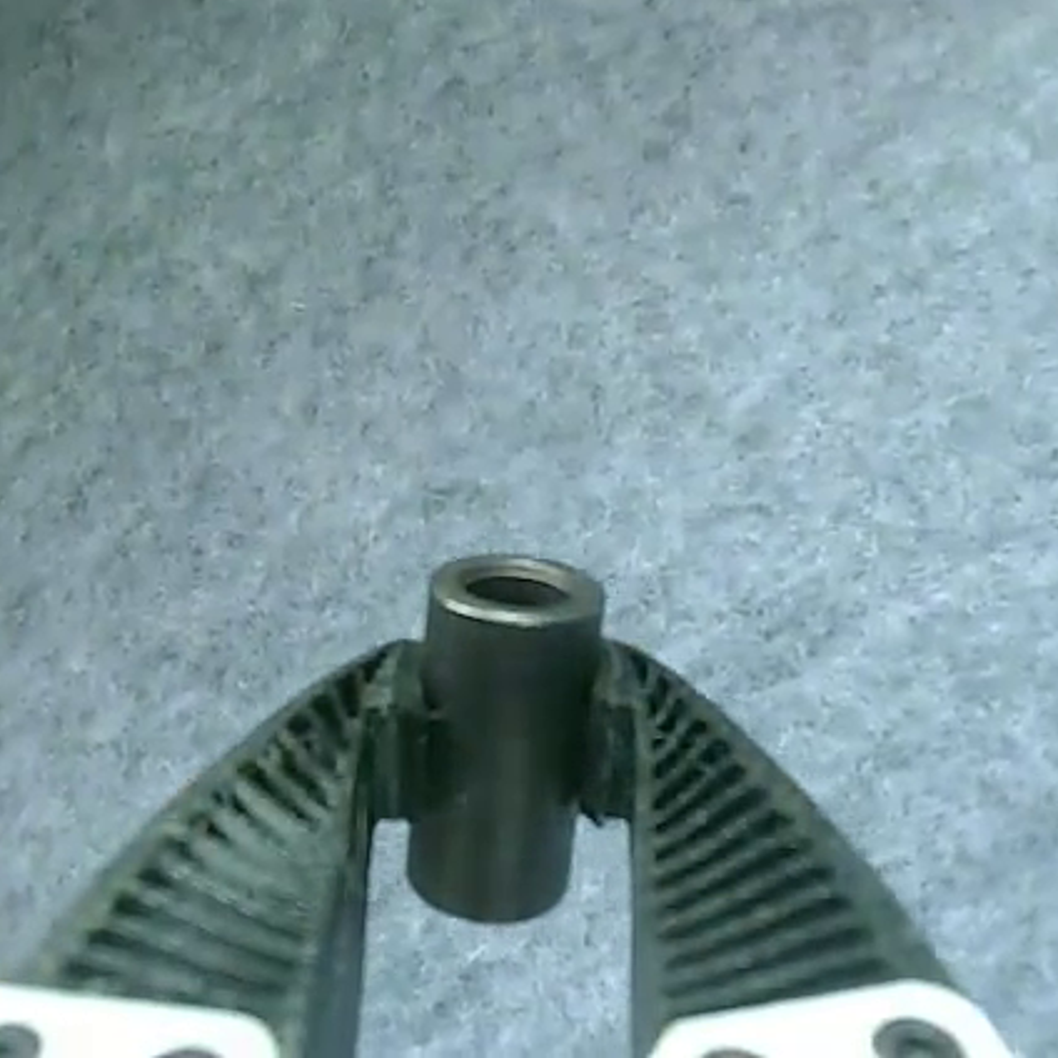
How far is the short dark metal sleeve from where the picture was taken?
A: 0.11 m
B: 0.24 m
A: 0.11 m
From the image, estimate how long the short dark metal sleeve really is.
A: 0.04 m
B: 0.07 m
A: 0.04 m
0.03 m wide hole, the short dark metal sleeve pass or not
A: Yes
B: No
A: Yes
